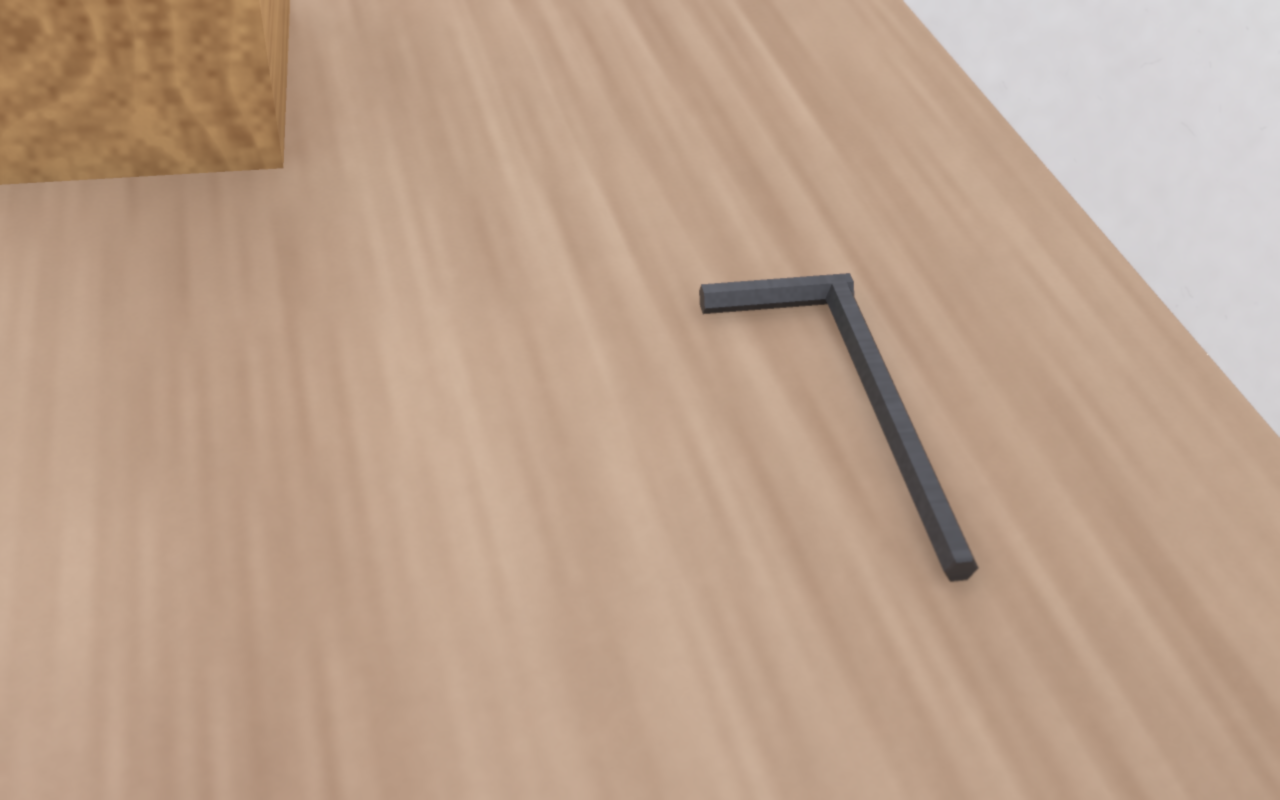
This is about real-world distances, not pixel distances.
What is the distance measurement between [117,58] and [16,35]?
0.051ft

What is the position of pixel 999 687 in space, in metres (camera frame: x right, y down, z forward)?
(0.043, 0.035, 0.183)

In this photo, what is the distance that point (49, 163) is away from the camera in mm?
261

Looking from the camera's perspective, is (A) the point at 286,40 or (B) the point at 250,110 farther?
(A) the point at 286,40

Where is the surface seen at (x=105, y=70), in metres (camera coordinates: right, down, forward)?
(-0.089, -0.055, 0.252)

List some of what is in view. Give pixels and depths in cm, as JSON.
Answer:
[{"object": "hex key", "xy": [875, 389], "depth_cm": 22.0}]

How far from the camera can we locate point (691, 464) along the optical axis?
0.212m

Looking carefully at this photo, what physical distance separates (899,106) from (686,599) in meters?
0.136

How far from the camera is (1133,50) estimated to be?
1.620ft

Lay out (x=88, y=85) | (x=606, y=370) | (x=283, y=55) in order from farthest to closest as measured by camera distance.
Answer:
1. (x=283, y=55)
2. (x=88, y=85)
3. (x=606, y=370)

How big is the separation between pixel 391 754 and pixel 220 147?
132 mm

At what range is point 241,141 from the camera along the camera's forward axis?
0.867 ft

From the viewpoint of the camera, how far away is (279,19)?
11.30 inches

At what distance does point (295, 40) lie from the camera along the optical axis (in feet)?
1.004

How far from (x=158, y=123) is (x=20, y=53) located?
0.95 inches

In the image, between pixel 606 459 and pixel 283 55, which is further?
pixel 283 55

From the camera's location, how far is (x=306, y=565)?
19.6 cm

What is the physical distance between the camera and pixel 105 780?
0.557 feet
